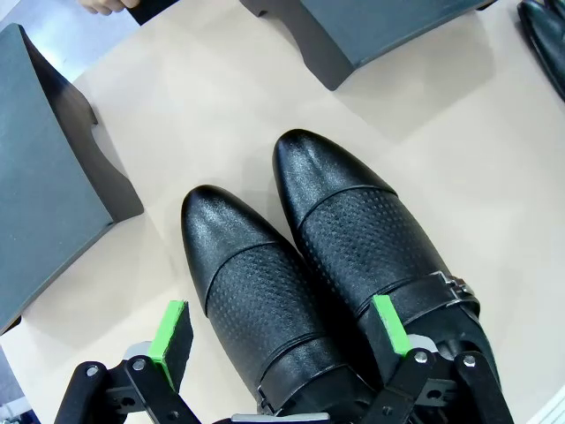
Is pixel 531,389 at less than 39 cm from the camera? True or false?

True

Is pixel 340,69 at less than 39 cm from the camera? True or false?

True

Is pixel 401,342 at less than 6 cm from the camera? True or false?

False

Is pixel 485,229 at less than 43 cm from the camera? True or false?

True

Is pixel 325,367 at less than 30 cm from the camera? True or false?

True

Is pixel 192,123 at less than 36 cm from the camera? True or false?

True

How far away does pixel 461,119 sit from the point where this was shot?

25.4 cm

